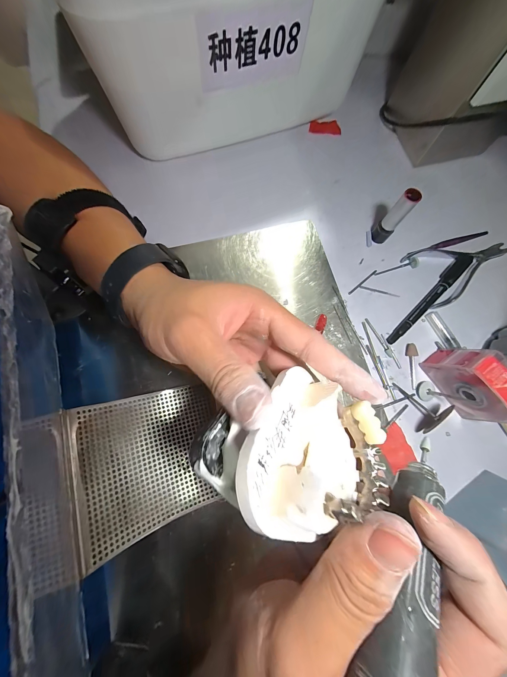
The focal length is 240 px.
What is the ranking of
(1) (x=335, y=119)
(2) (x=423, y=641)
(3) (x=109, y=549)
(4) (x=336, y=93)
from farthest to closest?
(1) (x=335, y=119) → (4) (x=336, y=93) → (3) (x=109, y=549) → (2) (x=423, y=641)

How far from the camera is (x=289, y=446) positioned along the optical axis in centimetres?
11.2

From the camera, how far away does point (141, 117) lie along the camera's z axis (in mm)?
256

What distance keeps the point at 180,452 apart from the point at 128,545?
63 millimetres

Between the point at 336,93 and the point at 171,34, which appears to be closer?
the point at 171,34

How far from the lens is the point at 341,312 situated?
0.820ft

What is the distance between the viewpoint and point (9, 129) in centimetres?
19.0

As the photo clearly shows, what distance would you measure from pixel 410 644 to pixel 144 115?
0.418 m

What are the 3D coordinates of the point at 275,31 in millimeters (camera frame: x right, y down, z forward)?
(19, -261, 202)

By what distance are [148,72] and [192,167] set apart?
3.53 inches

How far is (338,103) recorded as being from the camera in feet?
0.973

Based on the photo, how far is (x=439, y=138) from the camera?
264 mm

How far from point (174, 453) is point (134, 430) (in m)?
0.038

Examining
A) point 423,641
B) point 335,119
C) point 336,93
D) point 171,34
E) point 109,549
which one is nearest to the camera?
point 423,641

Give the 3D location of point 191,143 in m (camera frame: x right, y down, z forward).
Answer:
(-0.073, -0.229, 0.279)

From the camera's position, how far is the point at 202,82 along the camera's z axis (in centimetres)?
22.3

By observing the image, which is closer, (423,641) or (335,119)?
(423,641)

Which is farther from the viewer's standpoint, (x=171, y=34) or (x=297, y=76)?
(x=297, y=76)

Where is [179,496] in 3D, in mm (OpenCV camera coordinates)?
(-59, 126, 190)

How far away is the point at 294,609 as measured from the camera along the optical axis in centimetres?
9.1

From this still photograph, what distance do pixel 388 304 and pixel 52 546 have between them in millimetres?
327

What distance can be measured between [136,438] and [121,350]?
0.304ft

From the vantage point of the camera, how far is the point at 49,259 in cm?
18.7
